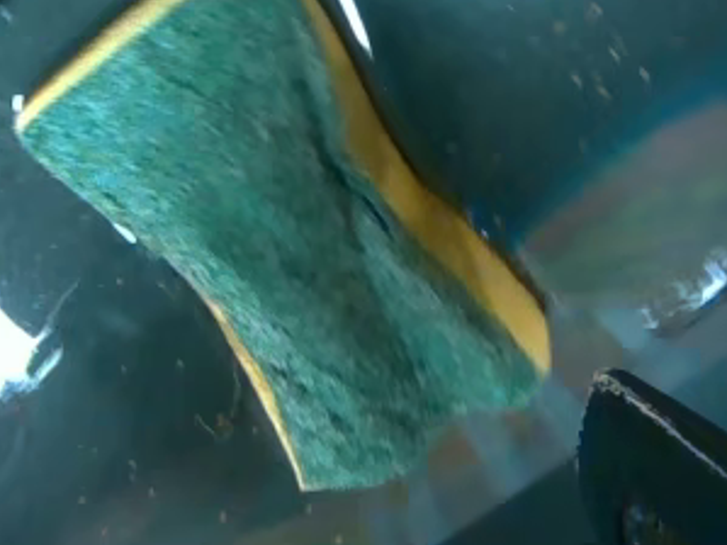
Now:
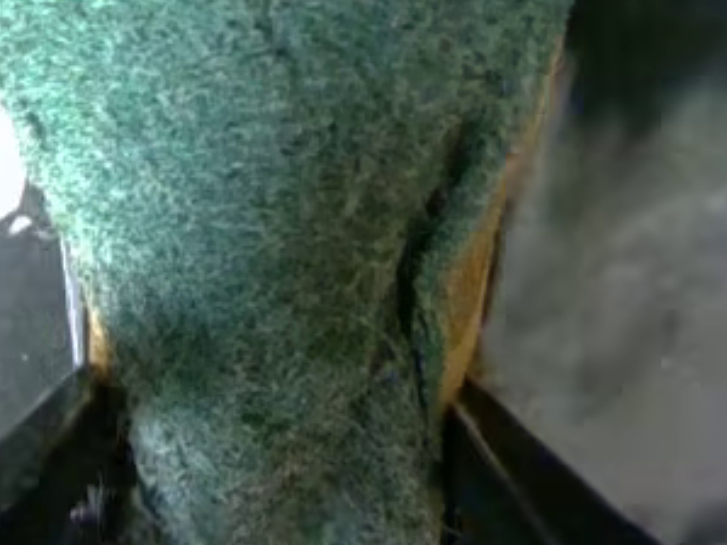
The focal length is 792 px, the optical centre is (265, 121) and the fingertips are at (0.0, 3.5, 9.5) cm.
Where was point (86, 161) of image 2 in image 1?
[142, 199]
